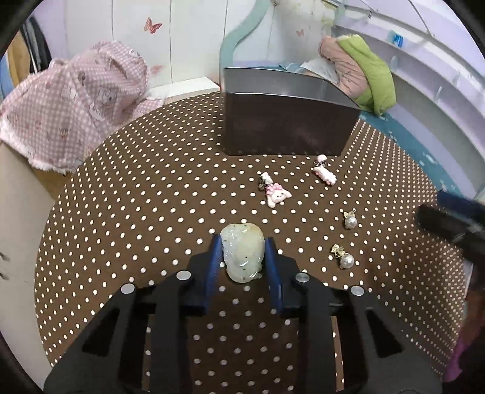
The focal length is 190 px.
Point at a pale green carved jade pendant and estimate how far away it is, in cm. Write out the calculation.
Position in the image: (242, 251)
Edges: (240, 223), (248, 282)
Span in the image = sqrt((248 - 240)^2 + (282 - 223)^2) = 60 px
True span: about 4.0 cm
Depth = focal length * true span / span in the image = 190 * 4.0 / 60 = 12.7 cm
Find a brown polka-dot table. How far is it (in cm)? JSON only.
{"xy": [136, 212], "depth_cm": 13.9}
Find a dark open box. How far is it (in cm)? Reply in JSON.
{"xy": [288, 121], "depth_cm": 16.1}
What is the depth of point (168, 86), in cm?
108.7
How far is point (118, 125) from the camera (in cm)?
75.3
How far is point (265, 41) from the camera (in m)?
1.127
